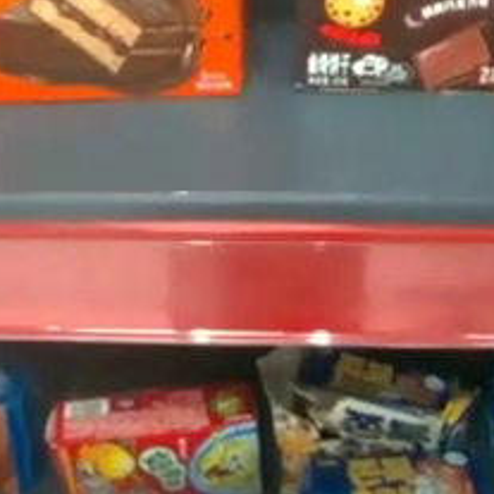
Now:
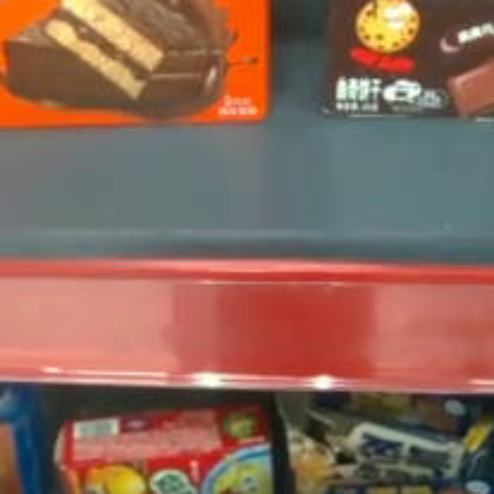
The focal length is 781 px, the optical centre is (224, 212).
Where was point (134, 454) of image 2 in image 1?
[124, 432]
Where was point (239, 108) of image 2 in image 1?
[215, 82]
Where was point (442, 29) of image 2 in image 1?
[406, 5]
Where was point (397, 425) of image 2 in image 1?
[378, 400]
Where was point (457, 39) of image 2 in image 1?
[420, 14]
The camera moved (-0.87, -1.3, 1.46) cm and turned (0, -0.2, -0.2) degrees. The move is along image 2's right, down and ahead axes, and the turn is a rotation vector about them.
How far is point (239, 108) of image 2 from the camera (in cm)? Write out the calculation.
In image 1: (215, 82)
Lens distortion: small
Without the rotation = (215, 82) rotated by (0, 0.2, 0.2) degrees = (218, 82)
Parallax in y = 82 − 108 = -26 px
Pixels from centre = 82 − 212 = -130 px
Depth = (focal length × move down − pixels from centre × move ahead) / parallax = (781 × (-1.3) − (-130) × 1.46) / (-26) = (-1015.3 − (-189.8)) / (-26) = -825.5 / (-26) = 31.8 cm
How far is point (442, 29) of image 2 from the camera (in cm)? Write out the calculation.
In image 1: (406, 5)
Lens distortion: small
Without the rotation = (406, 5) rotated by (0, 0.2, 0.2) degrees = (410, 5)
Parallax in x = 410 − 442 = -32 px
Pixels from centre = 410 − 224 = 186 px
Depth = (focal length × move right − pixels from centre × move ahead) / parallax = (781 × (-0.87) − 186 × 1.46) / (-32) = (-679.47 − 271.56) / (-32) = -951.03 / (-32) = 29.7 cm
